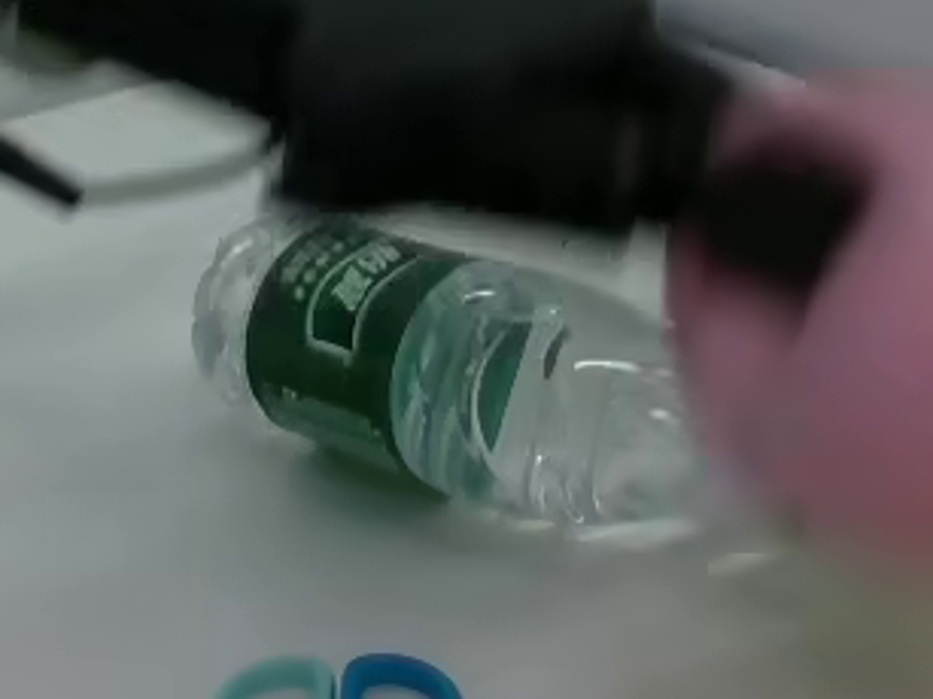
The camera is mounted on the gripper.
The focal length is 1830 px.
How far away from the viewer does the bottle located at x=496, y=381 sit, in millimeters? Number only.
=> 421
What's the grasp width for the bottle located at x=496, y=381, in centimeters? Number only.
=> 5.7
